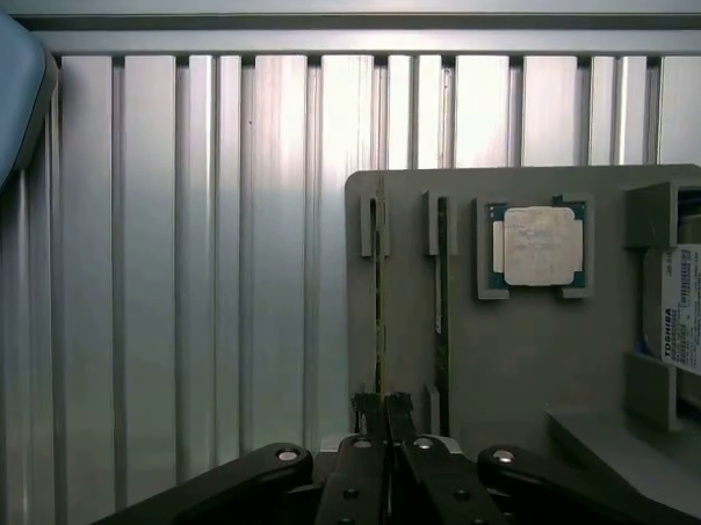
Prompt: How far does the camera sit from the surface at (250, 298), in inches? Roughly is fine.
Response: 11 inches.

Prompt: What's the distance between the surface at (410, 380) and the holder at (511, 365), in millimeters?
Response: 59 millimeters or so.

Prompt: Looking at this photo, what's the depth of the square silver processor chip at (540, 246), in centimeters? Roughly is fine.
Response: Depth: 25 centimeters.

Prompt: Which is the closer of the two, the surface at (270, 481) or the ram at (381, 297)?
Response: Looks like the surface at (270, 481).

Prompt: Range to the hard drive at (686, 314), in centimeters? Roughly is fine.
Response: Looks like 22 centimeters.

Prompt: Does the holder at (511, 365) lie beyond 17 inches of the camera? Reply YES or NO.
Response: NO

